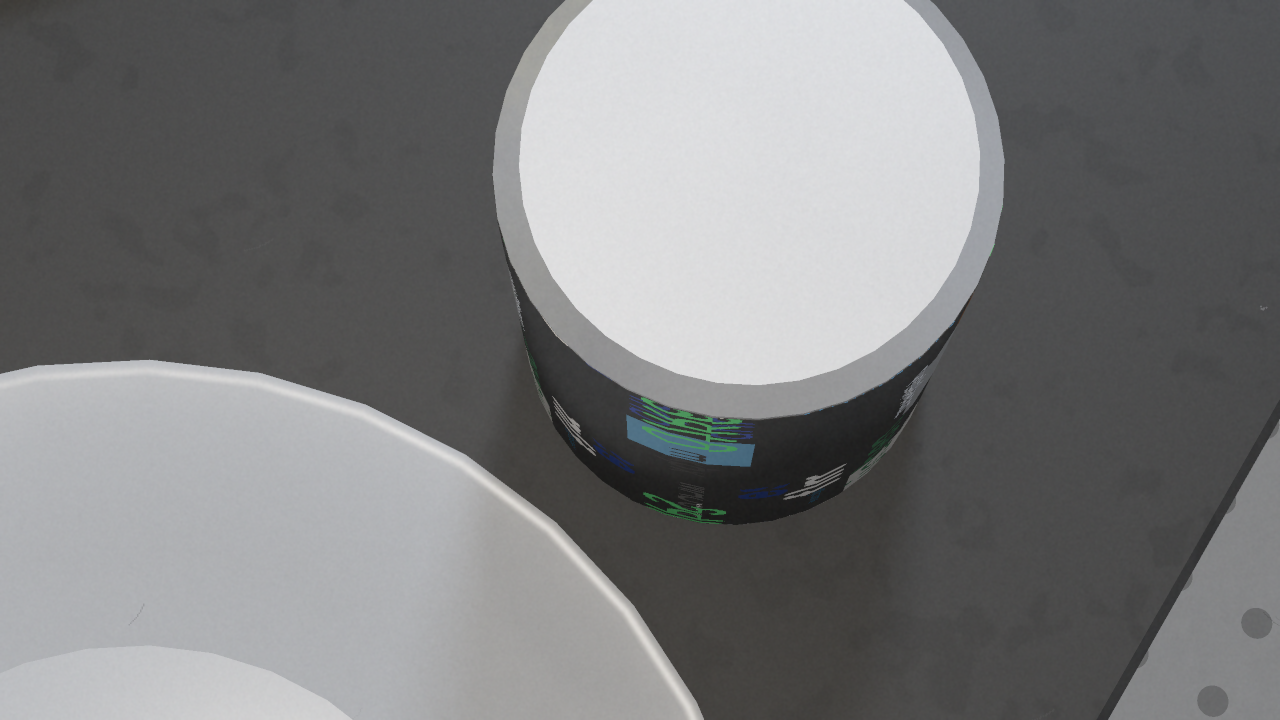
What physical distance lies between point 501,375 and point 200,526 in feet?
0.201

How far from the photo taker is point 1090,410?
47.5 cm

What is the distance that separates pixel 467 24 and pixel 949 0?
9.1 cm

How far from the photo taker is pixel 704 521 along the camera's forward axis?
46.4cm

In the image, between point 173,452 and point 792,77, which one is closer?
point 792,77

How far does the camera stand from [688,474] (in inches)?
16.51

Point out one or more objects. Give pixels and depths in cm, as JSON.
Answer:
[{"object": "can", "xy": [742, 237], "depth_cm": 36.9}]

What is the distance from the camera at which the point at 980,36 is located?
0.491m

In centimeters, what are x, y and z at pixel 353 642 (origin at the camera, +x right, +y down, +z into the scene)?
(-5.1, 5.0, 45.9)

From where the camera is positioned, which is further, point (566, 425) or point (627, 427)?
point (566, 425)

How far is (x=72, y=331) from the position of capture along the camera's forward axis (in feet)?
1.573

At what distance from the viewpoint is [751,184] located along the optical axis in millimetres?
371

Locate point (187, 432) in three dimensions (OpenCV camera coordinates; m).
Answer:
(-0.079, 0.013, 0.456)

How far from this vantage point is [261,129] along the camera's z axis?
0.488m

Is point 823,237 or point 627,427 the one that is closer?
point 823,237

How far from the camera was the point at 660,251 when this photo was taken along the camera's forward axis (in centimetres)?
36.9

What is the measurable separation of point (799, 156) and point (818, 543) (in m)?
0.117
